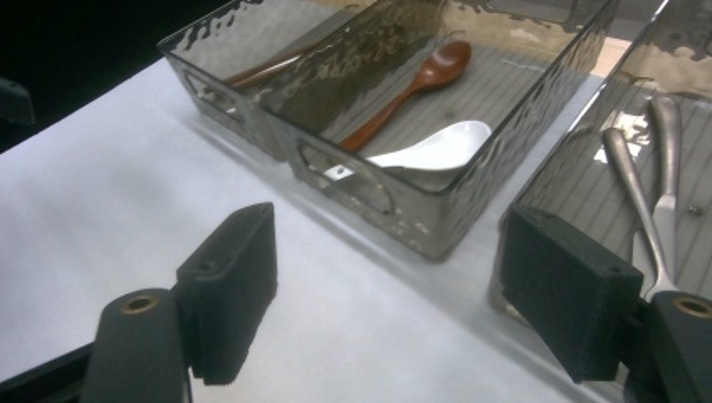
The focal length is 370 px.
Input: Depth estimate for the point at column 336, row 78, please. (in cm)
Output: The camera is 31.8 cm from the point at column 336, row 78.
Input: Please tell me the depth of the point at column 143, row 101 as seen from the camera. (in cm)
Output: About 43.0 cm.
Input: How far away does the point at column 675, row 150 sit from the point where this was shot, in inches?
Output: 10.1 in from the camera.
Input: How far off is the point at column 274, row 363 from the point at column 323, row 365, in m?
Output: That's roughly 0.031 m.
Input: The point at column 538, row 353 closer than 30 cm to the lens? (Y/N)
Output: Y
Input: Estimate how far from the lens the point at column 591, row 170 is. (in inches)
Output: The point at column 591, row 170 sits about 10.4 in away.
